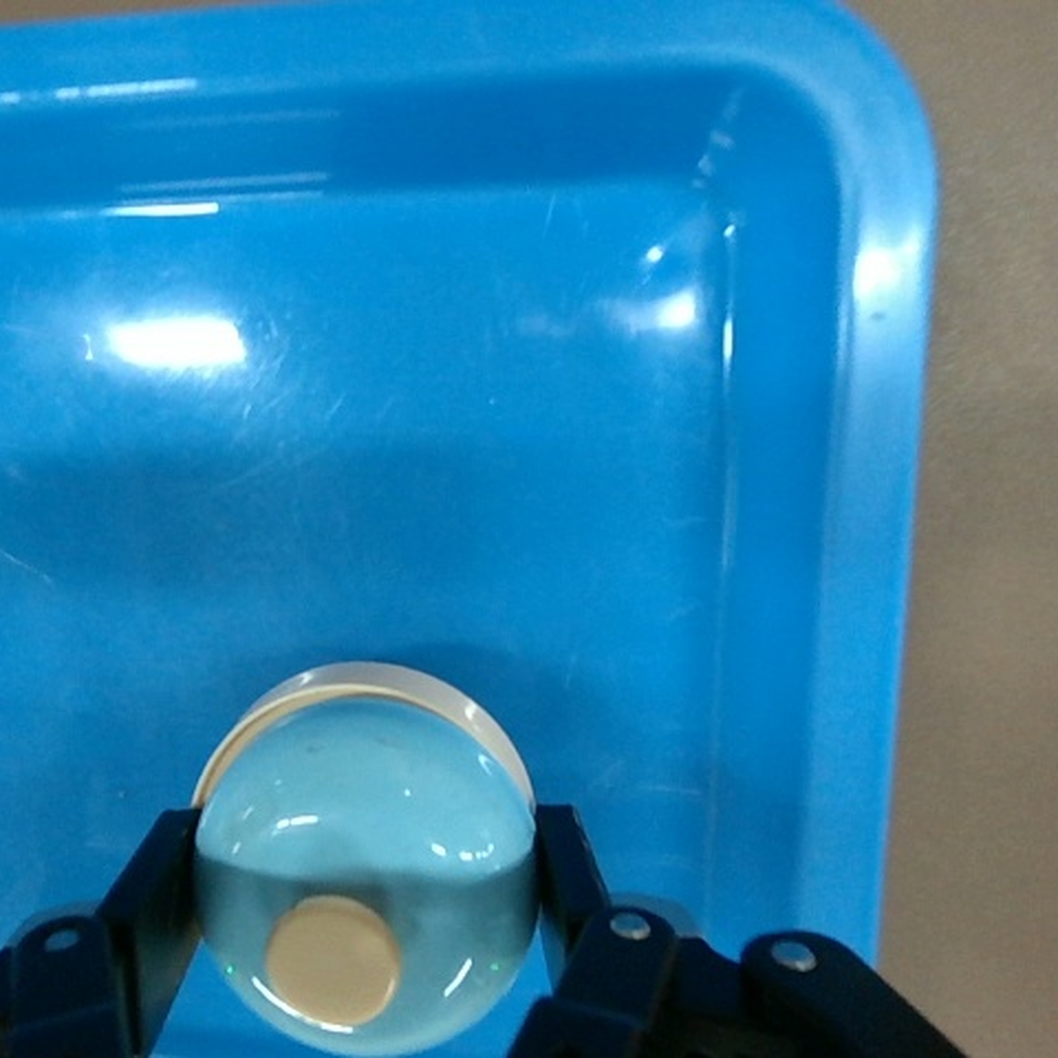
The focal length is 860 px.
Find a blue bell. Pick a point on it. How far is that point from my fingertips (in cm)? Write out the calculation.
Where the fingertips would meet: pixel (367, 843), depth ≈ 16.4 cm
Blue bell: pixel (366, 865), depth ≈ 13.0 cm
Forward = object depth − fingertip depth = 13.0 − 16.4 = -3.4 cm
Right of the fingertips ≈ 0.2 cm
Down from the fingertips ≈ -0.9 cm
Straight-line distance = √(forward² + right² + down²) = √((-3.4)² + 0.2² + (-0.9)²) = 3.5 cm
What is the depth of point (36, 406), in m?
0.185
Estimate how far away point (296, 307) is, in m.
0.173
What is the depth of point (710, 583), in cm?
16.8
